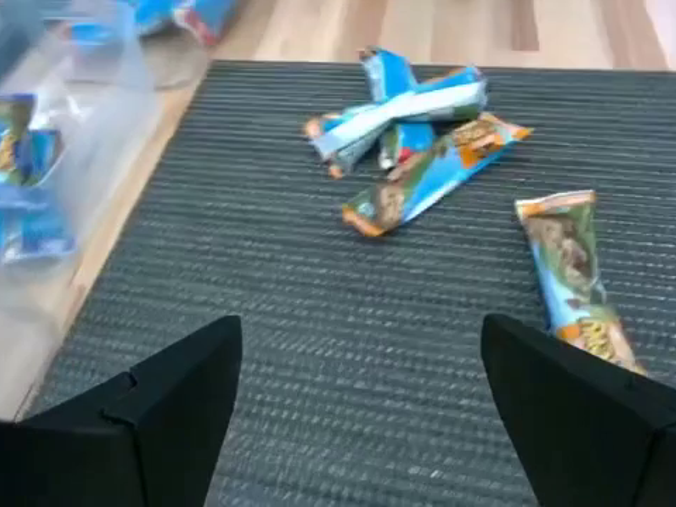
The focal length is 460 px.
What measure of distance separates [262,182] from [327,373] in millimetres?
146

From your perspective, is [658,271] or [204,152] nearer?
[658,271]

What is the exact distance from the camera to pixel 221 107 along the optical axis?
36.8 centimetres

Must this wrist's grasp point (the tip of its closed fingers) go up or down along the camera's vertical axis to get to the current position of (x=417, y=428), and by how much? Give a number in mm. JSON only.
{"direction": "down", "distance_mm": 66}

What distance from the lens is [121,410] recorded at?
0.060 meters

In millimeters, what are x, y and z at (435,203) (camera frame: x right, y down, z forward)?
(63, -32, 298)

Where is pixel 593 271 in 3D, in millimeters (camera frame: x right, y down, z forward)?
(135, 9, 244)

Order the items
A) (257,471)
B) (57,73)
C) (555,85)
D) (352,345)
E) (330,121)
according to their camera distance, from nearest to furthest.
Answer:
(257,471) < (352,345) < (330,121) < (555,85) < (57,73)

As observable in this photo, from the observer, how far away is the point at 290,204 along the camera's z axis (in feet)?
1.007

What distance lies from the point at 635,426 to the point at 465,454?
17.3 centimetres

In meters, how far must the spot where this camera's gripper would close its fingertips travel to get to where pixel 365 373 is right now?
0.139

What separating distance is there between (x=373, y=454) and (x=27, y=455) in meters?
0.203

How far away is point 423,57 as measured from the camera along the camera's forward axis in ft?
1.252

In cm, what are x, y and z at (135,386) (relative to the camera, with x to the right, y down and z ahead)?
(-3.1, 2.0, 6.8)

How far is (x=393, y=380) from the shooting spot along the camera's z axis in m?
0.239

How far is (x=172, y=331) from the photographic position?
0.861ft

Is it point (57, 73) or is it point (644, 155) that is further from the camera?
point (57, 73)

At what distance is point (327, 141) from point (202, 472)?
255mm

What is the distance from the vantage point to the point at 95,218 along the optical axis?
1.028ft

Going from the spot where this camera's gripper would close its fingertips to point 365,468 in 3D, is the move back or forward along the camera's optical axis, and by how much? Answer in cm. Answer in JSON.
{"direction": "forward", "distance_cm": 10.7}

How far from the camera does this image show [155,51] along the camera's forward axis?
418 millimetres

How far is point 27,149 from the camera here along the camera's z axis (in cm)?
29.6

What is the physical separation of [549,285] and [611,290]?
45mm

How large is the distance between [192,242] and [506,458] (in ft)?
0.718

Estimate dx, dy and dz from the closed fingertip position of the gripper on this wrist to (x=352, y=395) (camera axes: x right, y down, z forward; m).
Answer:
(0.001, 0.053, 0.126)

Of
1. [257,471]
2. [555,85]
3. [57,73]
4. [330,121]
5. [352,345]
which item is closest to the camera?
[257,471]

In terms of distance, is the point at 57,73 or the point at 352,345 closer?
the point at 352,345
